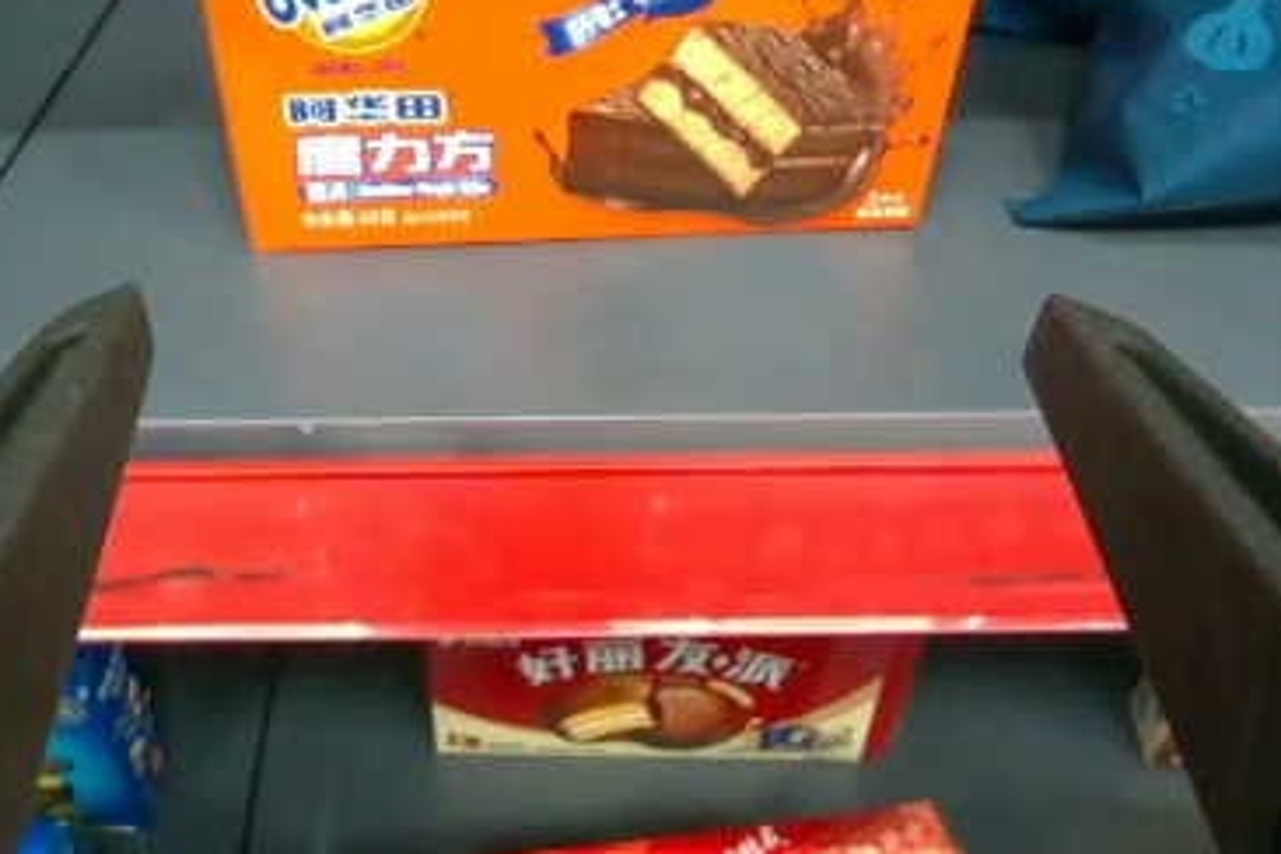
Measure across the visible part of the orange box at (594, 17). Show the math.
Actual size ≈ 17.7 cm
Opposite edges: (212, 27), (968, 8)
Apparent size = √((968 - 212)² + (27 - 8)²) = 756 px
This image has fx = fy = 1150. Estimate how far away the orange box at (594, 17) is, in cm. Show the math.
Distance from the camera = focal length · actual size / apparent size = 1150 · 17.7 / 756 = 26.9 cm
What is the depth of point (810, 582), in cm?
25.8
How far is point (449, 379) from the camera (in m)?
0.26
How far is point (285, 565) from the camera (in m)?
0.25
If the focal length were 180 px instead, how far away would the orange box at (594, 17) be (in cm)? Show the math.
Distance from the camera = focal length · actual size / apparent size = 180 · 17.7 / 756 = 4.2 cm
